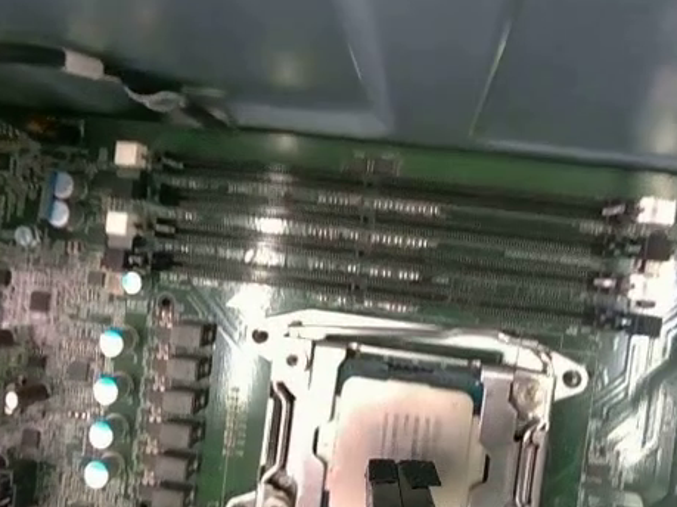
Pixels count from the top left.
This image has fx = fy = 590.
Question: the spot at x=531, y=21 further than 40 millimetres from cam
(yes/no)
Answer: yes

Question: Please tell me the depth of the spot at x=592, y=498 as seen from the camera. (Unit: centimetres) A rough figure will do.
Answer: approx. 17 centimetres

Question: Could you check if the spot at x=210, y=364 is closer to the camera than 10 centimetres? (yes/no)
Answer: no

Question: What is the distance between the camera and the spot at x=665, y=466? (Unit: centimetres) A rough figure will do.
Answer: approx. 17 centimetres

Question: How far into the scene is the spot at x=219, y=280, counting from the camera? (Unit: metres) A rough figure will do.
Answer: approx. 0.19 metres

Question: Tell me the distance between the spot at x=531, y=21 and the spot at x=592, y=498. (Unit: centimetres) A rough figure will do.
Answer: approx. 14 centimetres

